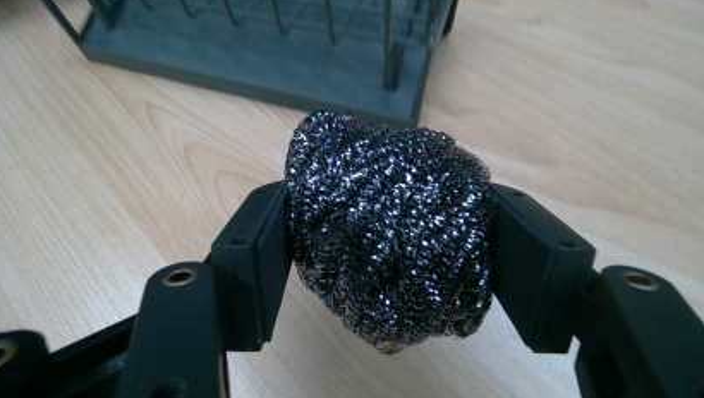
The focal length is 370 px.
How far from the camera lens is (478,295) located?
84mm

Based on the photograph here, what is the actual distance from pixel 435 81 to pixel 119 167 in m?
0.19

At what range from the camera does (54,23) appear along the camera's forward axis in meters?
0.28

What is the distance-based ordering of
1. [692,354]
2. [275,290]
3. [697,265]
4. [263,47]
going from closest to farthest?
[692,354]
[275,290]
[697,265]
[263,47]

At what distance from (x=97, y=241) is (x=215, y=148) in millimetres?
75

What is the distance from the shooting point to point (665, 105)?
0.677 ft

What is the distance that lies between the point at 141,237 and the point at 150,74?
0.380 feet

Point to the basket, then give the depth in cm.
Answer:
(275, 69), 21.4 cm

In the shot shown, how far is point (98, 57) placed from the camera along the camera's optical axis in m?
0.24

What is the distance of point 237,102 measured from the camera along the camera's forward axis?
225 mm

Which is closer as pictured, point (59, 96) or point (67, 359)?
point (67, 359)

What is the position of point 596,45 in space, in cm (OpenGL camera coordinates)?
(15.5, 9.8, -23.3)

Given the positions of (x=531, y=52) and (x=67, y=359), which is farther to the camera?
(x=531, y=52)

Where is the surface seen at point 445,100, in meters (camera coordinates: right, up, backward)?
(0.055, 0.058, -0.217)

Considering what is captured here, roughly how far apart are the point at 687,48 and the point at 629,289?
0.832ft

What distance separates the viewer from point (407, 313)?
82 millimetres

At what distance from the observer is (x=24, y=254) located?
186 millimetres

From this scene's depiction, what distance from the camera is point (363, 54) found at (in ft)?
0.67
